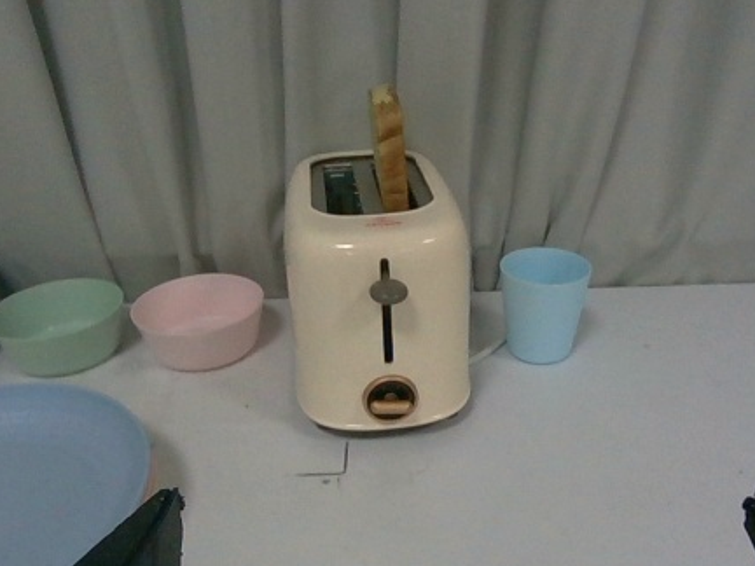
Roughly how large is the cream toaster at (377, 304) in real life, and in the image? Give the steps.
True span ≈ 18.6 cm
Opposite edges: (377, 189), (377, 430)
Apparent span = 430 - 189 = 241 px
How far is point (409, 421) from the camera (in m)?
0.51
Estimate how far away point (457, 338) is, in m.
0.50
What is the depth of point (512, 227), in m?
0.68
